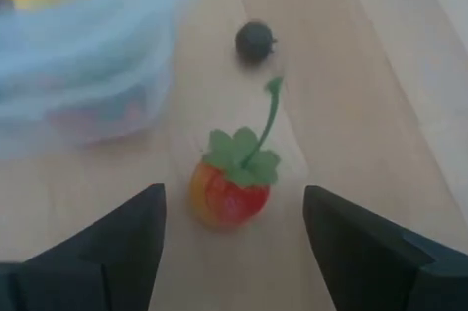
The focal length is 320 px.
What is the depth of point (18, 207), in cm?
11.7
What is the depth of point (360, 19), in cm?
14.2
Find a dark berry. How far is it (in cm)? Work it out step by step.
Location: (255, 42)
Edge pixels: (238, 59), (269, 28)
Size in the image = sqrt((269 - 238)^2 + (59 - 28)^2) = 44 px
Actual size ≈ 1.7 cm
Distance = focal length * actual size / size in the image = 320 * 1.7 / 44 = 12.4 cm
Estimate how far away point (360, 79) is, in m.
0.133
